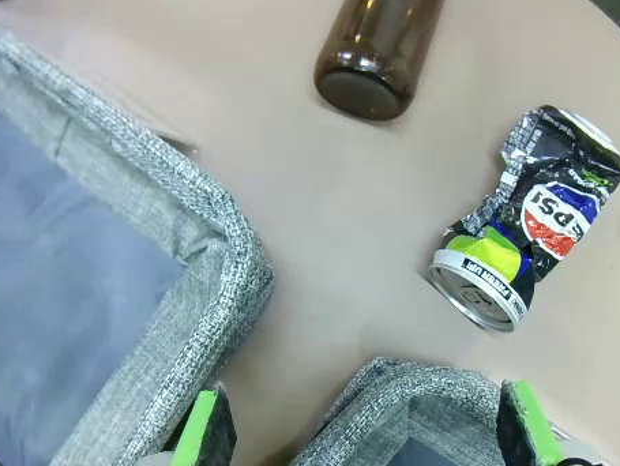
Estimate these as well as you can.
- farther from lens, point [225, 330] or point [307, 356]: point [307, 356]
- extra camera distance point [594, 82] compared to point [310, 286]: 4.2 centimeters
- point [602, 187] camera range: 23.9 centimeters
